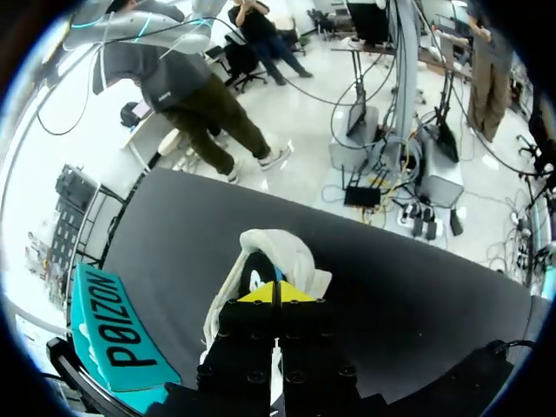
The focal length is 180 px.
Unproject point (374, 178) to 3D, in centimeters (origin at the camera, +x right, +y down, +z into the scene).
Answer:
(53.9, -19.3, 91.5)

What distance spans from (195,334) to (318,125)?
1.631 meters

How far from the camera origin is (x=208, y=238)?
31.6 cm

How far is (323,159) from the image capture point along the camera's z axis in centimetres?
124.8

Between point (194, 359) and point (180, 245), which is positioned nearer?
point (194, 359)

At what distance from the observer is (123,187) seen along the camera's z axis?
1.994 m

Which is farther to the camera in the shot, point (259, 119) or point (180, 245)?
point (259, 119)

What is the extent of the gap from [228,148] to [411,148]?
1.610 m

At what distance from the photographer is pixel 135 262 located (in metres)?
0.376

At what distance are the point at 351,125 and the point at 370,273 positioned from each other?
845mm

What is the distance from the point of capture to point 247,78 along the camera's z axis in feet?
7.810

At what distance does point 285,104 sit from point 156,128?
1867 millimetres

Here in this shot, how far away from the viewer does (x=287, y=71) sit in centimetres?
233.1

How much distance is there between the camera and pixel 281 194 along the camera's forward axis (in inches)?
48.75

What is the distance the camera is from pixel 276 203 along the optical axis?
0.298 meters

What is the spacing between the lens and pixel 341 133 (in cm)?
86.8

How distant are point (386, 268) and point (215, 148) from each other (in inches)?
50.65

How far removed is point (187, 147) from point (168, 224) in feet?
6.612

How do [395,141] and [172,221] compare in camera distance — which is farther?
[395,141]

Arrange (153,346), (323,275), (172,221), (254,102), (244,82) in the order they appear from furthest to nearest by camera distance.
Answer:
(244,82)
(254,102)
(172,221)
(153,346)
(323,275)

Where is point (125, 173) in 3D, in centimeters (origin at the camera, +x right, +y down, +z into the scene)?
(-225.1, -58.6, 195.5)

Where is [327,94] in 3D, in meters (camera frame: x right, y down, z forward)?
(0.542, -1.304, 1.657)

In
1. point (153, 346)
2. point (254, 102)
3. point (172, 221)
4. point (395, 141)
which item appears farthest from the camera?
point (254, 102)
